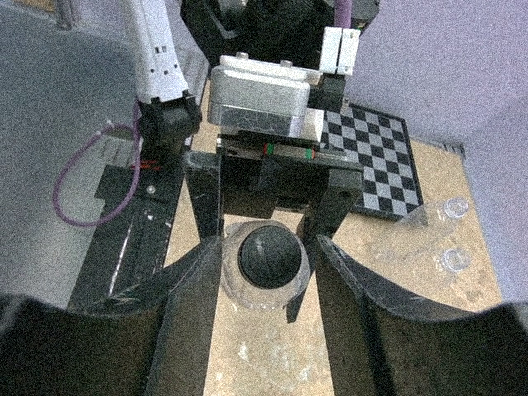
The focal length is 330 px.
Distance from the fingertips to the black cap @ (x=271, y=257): 0.7cm.
